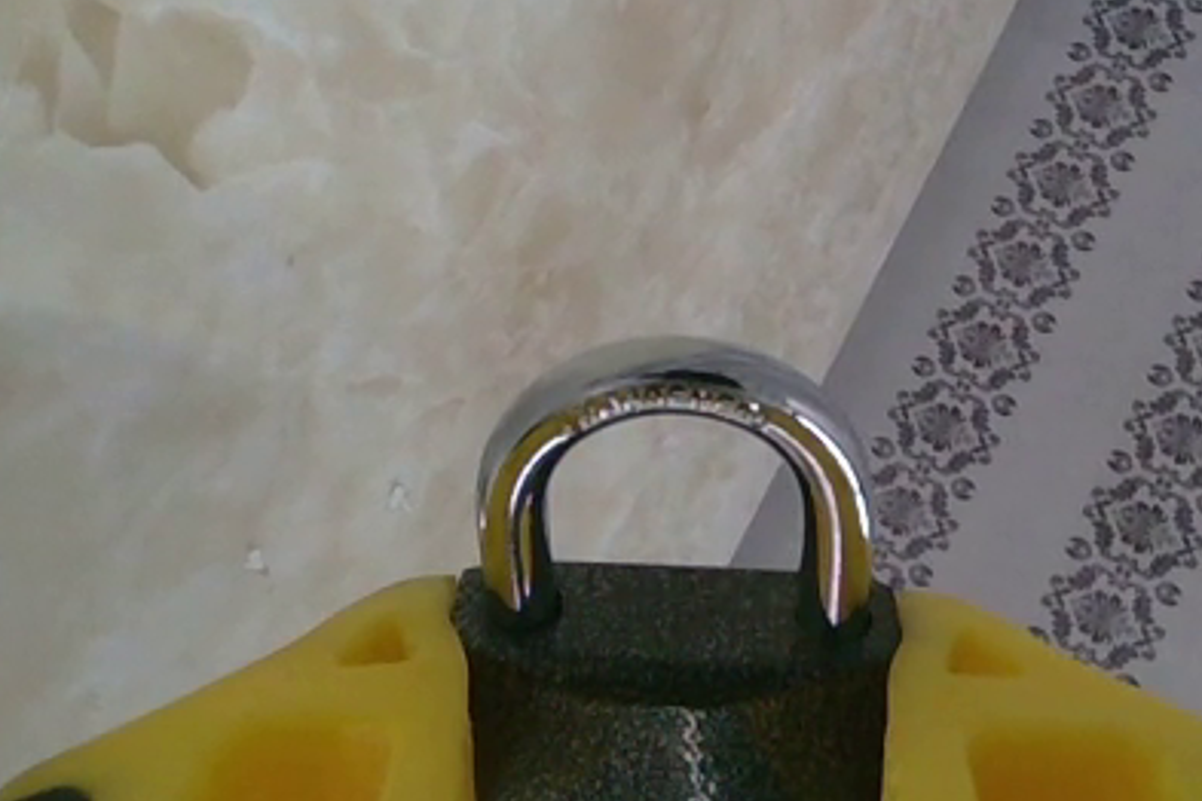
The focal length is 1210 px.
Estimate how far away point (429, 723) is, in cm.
7.2
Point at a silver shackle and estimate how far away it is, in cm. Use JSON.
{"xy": [659, 374], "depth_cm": 8.4}
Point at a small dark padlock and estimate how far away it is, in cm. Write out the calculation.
Location: (677, 723)
Edges: (463, 642), (897, 642)
Span in the image = 897 − 463 = 434 px
True span ≈ 3.0 cm
Depth = focal length × true span / span in the image = 1210 × 3.0 / 434 = 8.4 cm
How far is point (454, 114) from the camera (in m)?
0.27
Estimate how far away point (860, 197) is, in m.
0.63
